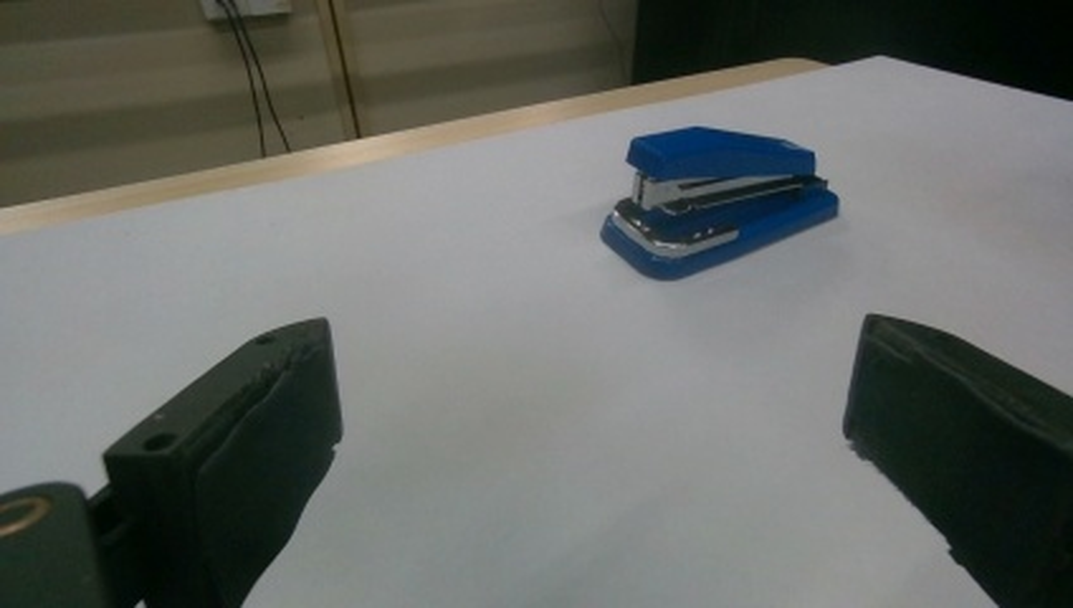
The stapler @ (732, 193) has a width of 67 millimeters.
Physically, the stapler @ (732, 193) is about 115 millimeters in length.
